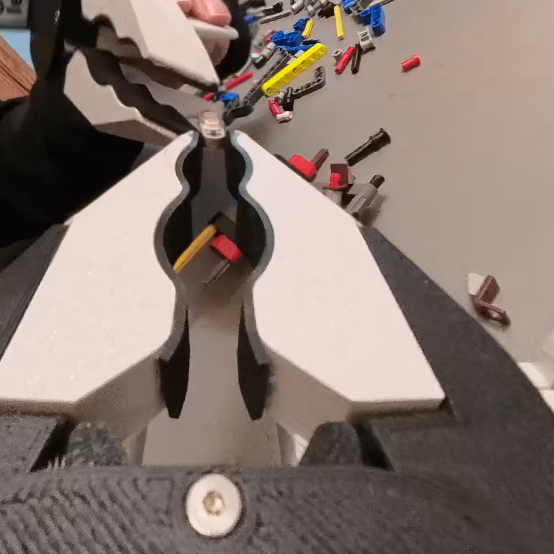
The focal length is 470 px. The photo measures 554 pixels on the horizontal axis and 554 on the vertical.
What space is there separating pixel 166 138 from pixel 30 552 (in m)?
0.135

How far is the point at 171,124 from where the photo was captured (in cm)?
15.6

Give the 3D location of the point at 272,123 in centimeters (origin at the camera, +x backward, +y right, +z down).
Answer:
(-30.8, -0.5, -10.8)

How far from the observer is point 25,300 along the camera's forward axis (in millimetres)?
75

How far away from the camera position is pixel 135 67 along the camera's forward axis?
0.209 meters

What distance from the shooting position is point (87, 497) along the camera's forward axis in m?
0.054

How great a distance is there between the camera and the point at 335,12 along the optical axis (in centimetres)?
35.2

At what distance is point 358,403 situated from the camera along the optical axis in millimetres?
70

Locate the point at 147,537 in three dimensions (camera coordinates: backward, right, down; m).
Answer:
(-0.052, -0.014, 0.025)

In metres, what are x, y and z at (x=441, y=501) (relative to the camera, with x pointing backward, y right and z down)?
(-0.059, 0.016, 0.022)

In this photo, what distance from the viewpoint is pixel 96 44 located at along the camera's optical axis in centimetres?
20.7

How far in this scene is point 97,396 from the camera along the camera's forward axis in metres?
0.066

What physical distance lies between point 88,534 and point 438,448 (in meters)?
0.042

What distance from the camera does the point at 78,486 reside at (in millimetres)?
54
